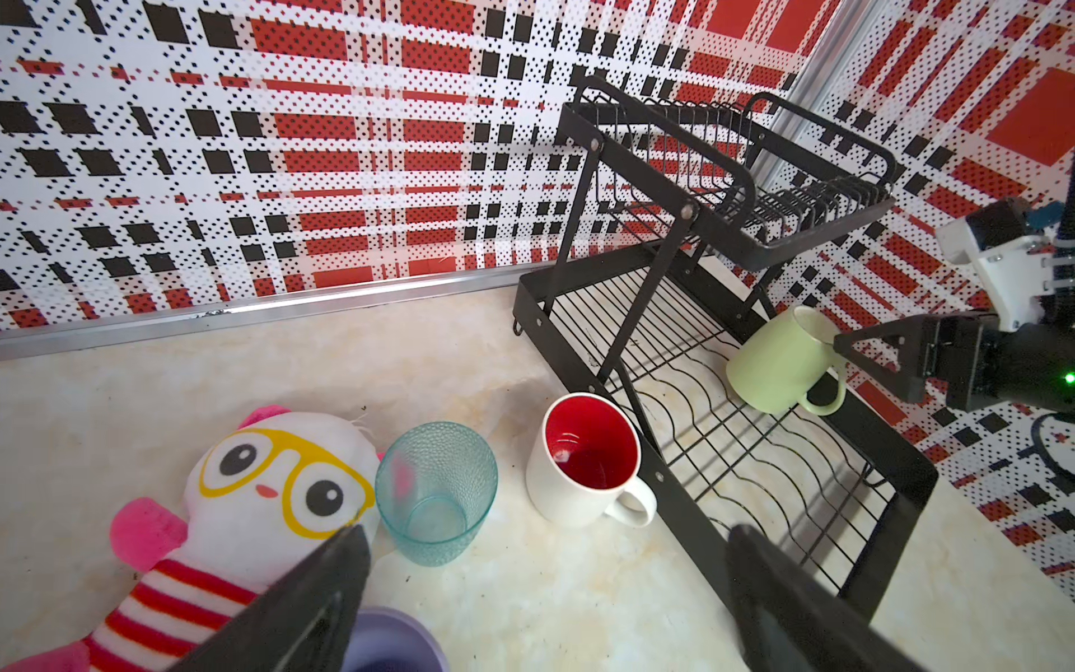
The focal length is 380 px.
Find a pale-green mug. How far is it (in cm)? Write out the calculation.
Pixel: (785, 358)
Edge pixels: (785, 411), (789, 308)
Size in the image = sqrt((789 - 785)^2 + (411 - 308)^2) = 103 px
Actual size: about 11.5 cm
Depth = focal length * actual size / size in the image = 380 * 11.5 / 103 = 42.4 cm
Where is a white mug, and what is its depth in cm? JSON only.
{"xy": [584, 463], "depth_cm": 37.3}
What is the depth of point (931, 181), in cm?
50.0
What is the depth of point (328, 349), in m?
0.402
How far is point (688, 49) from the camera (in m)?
0.479
